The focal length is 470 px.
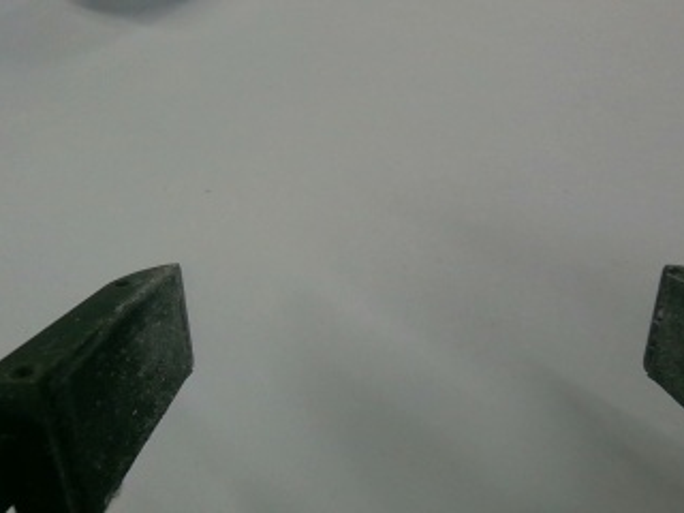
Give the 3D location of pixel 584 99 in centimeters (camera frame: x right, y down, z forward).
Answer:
(9.6, -6.2, 17.5)

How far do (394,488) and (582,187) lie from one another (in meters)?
0.11

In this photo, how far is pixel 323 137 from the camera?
0.19 meters

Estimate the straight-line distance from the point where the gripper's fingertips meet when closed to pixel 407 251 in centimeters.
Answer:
3.8

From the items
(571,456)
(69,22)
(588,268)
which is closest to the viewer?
(571,456)

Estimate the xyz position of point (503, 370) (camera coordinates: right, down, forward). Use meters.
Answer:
(0.042, 0.030, 0.118)

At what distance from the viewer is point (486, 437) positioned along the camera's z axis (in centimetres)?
10.9

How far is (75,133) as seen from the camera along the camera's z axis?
235 mm

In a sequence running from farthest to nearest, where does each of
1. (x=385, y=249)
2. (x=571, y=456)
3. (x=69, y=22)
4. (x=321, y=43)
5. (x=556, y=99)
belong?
1. (x=69, y=22)
2. (x=321, y=43)
3. (x=556, y=99)
4. (x=385, y=249)
5. (x=571, y=456)

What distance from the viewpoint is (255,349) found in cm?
13.8

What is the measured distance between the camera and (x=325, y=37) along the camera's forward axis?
24.6cm

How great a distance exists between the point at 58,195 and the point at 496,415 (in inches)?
7.66

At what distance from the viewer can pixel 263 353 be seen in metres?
0.14

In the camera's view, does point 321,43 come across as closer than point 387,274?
No

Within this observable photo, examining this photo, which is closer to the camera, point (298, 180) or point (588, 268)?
point (588, 268)

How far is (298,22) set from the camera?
0.867 feet

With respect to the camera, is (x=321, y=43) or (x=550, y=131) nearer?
(x=550, y=131)

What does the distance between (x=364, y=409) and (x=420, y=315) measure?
3.1 cm

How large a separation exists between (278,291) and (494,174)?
0.278 ft

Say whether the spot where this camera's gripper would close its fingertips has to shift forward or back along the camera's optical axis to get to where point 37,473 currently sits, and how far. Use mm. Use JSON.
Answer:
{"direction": "back", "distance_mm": 49}

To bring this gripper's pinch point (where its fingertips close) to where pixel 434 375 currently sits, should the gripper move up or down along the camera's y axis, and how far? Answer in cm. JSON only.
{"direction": "down", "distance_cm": 2.5}

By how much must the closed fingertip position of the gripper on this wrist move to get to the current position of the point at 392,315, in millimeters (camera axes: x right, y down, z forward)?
(-3, 11, 24)

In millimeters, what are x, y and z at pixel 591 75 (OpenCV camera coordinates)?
(103, -75, 183)

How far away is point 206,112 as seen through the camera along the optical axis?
22.4cm

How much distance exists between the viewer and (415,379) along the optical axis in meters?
0.12

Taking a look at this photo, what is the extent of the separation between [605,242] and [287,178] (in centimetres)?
11.4

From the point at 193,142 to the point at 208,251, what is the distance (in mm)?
69
